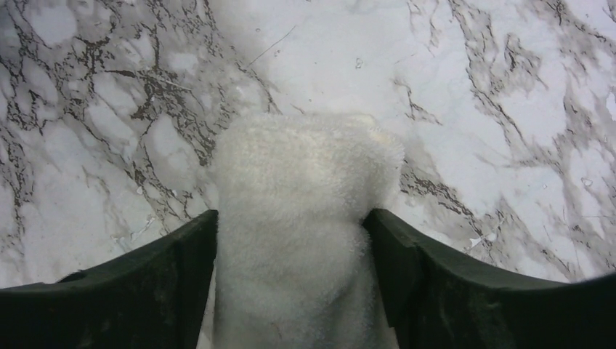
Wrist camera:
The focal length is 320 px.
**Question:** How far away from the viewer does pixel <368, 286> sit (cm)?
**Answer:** From the lens, pixel <368, 286> is about 12.7 cm away.

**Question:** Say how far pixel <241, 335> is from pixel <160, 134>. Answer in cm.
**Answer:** Going straight from pixel <241, 335> to pixel <160, 134> covers 10.5 cm.

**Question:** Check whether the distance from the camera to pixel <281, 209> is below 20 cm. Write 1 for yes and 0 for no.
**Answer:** 1

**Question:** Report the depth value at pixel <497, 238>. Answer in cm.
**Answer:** The z-distance from the camera to pixel <497, 238> is 16.6 cm.

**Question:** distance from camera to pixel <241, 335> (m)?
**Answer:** Pixel <241, 335> has a depth from the camera of 0.117 m.

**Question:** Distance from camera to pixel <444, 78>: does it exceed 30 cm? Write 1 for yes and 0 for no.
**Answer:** 0

